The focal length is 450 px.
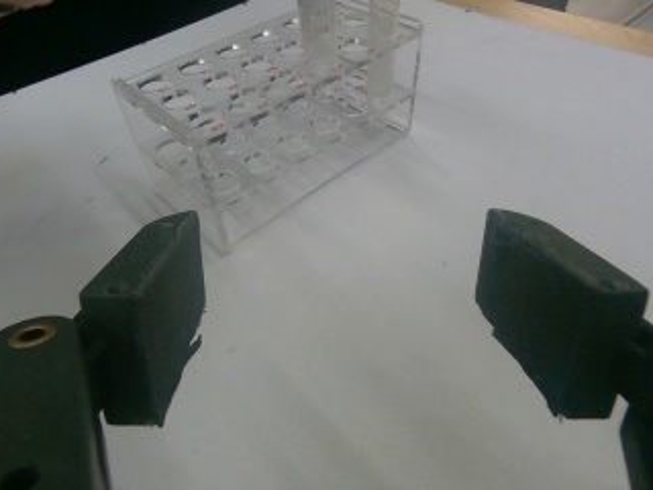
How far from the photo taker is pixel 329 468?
16.4cm

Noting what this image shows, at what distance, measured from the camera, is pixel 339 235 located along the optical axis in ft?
0.795

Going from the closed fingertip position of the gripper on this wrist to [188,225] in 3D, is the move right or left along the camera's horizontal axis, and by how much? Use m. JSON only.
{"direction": "left", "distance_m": 0.034}

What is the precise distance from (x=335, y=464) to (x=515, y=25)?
1.354ft

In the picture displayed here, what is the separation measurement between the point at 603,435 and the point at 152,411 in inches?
6.69

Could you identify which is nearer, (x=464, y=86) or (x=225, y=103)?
(x=225, y=103)

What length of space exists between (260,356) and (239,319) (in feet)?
0.073

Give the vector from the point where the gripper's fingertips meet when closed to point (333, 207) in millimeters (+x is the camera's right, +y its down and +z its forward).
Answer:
(-1, -28, 146)

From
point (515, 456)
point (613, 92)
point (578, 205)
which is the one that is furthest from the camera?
point (613, 92)

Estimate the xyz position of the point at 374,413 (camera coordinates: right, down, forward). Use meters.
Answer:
(0.019, 0.067, 0.178)

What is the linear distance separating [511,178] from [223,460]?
218 mm

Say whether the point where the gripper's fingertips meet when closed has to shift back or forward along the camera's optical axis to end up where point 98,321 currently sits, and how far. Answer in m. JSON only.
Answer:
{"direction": "back", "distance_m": 0.044}

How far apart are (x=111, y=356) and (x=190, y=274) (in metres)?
0.025

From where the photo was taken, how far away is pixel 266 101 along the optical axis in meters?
0.213

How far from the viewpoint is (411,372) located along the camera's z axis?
0.189 metres

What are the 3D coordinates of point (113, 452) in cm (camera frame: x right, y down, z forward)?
(-8.4, 8.1, 17.0)

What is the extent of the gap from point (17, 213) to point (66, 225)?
0.127 ft

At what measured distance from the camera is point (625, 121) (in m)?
0.303

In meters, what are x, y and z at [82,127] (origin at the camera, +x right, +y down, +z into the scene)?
(-0.185, -0.089, 0.327)

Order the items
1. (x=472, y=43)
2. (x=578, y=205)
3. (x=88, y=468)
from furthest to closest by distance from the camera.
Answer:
(x=472, y=43) → (x=578, y=205) → (x=88, y=468)

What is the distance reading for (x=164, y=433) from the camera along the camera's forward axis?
0.572ft

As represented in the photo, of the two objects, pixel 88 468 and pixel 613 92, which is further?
pixel 613 92

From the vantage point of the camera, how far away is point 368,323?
0.205 m

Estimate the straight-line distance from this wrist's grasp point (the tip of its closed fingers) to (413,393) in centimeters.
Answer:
9.4

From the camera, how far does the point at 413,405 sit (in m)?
0.179

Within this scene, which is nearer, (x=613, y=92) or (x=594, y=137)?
(x=594, y=137)

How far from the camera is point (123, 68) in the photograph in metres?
0.391
